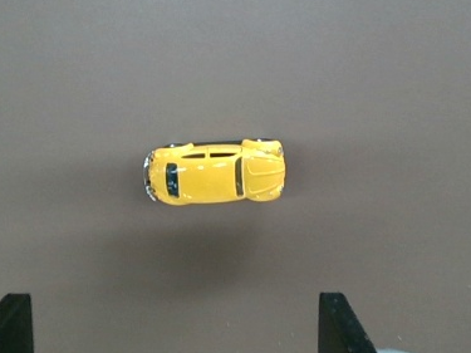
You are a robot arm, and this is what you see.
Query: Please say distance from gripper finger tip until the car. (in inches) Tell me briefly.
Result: Around 7.8 inches, I'd say.
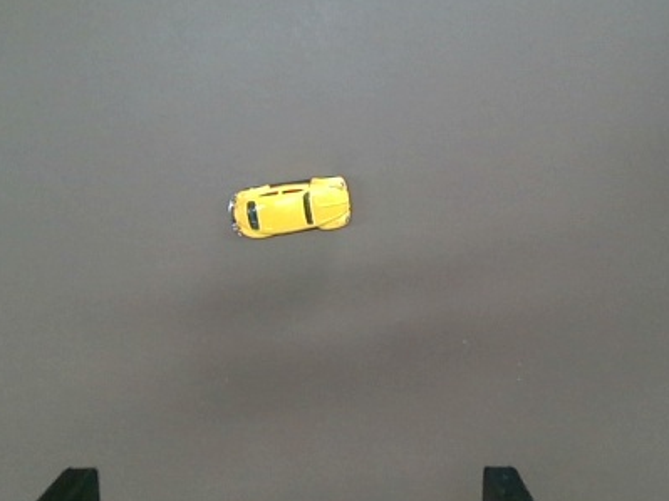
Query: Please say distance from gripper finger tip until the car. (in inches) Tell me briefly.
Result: Around 16.7 inches, I'd say.
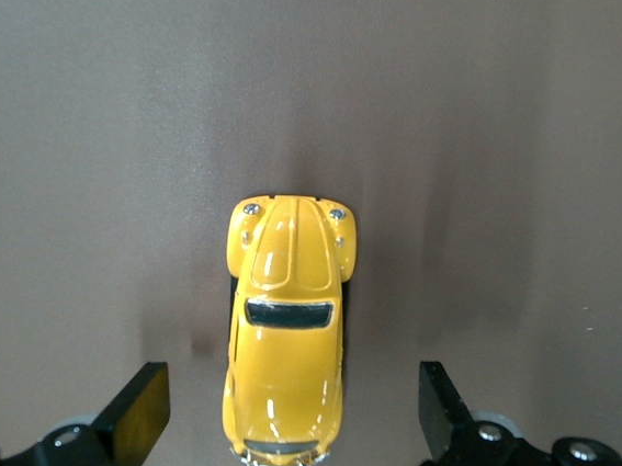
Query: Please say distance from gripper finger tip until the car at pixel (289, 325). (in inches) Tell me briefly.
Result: Around 1.1 inches, I'd say.
